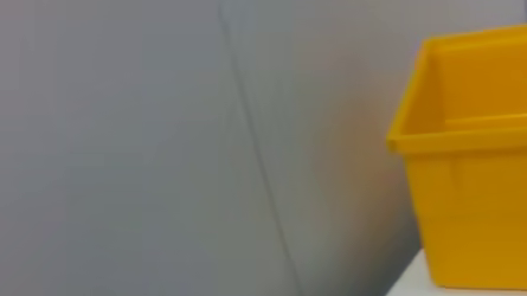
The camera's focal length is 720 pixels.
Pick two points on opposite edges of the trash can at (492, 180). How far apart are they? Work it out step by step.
Real span ≈ 17.2 cm
Edge pixels: (492, 30), (492, 288)
Span in pixels = 288 - 30 = 258 px
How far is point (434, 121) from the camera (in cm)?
48.1
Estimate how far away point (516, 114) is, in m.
0.50
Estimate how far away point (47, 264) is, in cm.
30.9
